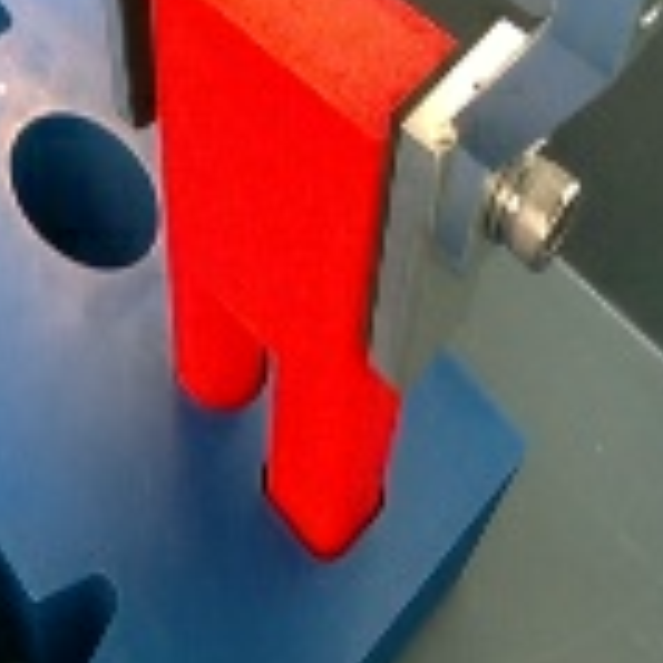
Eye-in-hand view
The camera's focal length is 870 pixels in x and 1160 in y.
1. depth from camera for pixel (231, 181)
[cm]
Maybe 14.1 centimetres.
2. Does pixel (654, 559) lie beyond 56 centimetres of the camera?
no
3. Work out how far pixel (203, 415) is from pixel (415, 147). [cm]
~9.8 centimetres
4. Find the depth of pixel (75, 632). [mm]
The camera is 183 millimetres from pixel (75, 632).
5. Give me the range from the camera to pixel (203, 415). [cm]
Maybe 19.4 centimetres.
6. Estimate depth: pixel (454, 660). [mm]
235 millimetres.
